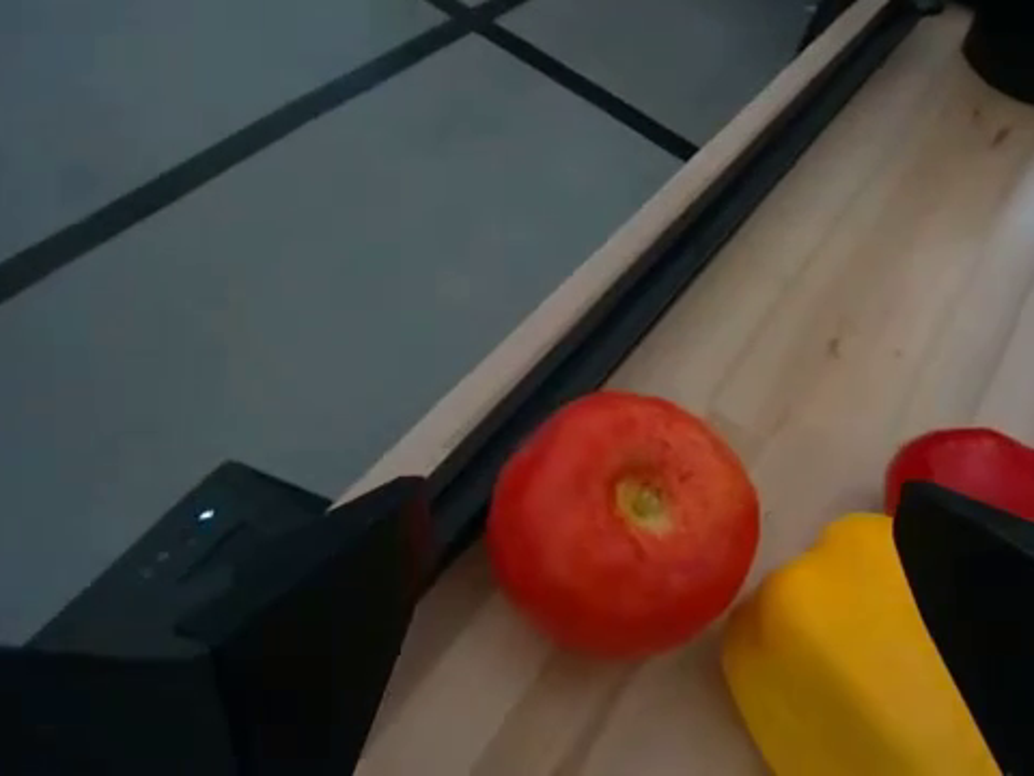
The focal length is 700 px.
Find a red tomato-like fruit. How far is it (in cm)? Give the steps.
Position in the image: (623, 518)
Endpoints: (532, 435), (714, 618)
Apparent span = √((714 − 532)² + (618 − 435)²) = 258 px
Actual span ≈ 6.4 cm
Depth = focal length × actual span ÷ apparent span = 700 × 6.4 ÷ 258 = 17.4 cm
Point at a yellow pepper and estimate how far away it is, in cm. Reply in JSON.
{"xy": [839, 680], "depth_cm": 16.1}
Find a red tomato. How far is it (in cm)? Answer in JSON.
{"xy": [987, 466], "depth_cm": 21.1}
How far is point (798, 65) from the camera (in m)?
0.37
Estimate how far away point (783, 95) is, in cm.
35.0
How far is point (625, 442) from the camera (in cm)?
17.3
